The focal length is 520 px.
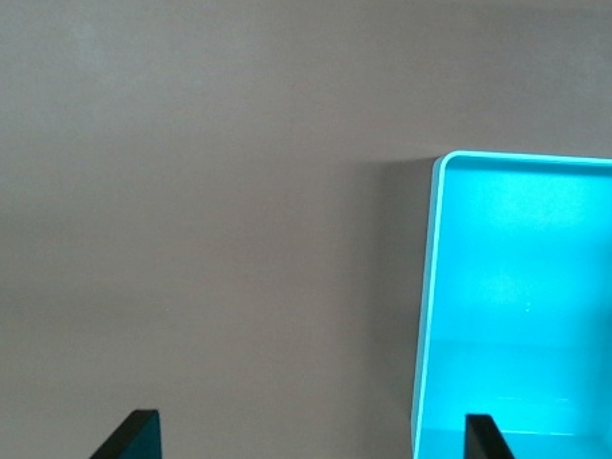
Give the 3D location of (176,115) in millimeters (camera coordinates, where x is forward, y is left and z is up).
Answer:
(497, 120, 106)

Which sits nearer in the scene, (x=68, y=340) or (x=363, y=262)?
(x=363, y=262)

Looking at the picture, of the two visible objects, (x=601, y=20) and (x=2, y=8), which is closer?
(x=601, y=20)

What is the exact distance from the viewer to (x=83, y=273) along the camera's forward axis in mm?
534

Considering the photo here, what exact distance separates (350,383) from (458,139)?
267 mm

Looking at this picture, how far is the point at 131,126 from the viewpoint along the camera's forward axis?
1.648 ft

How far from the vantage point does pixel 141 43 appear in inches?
19.20

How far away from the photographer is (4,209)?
1.736ft

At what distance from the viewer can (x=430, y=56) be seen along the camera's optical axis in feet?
1.525

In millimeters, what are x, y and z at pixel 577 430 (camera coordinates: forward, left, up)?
(517, -286, -212)

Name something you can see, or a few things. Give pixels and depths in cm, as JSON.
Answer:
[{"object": "bin", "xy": [563, 321], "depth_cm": 49.8}]

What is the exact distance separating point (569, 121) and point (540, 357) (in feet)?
0.778

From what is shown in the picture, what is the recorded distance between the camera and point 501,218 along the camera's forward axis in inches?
19.13

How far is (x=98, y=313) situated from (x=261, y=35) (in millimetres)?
318

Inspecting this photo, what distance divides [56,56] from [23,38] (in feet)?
0.110

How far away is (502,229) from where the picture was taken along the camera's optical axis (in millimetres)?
488

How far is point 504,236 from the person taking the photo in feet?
1.604

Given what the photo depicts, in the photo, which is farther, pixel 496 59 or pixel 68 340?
pixel 68 340
